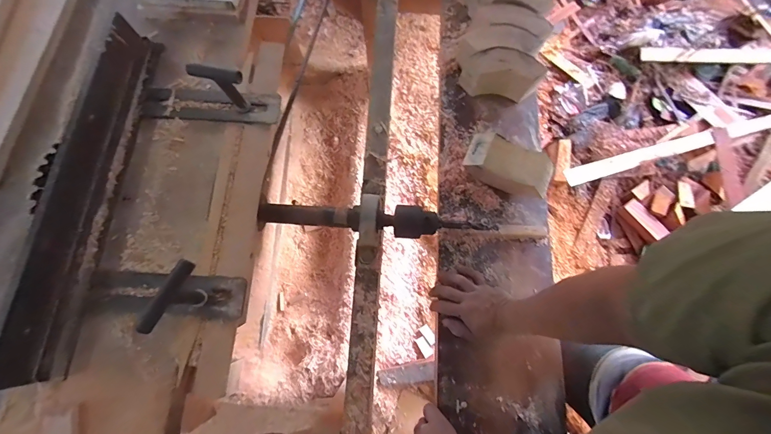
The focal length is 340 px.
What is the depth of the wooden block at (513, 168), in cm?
68.1
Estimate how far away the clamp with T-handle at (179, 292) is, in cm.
47.8
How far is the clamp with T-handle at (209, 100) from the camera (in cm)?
57.4
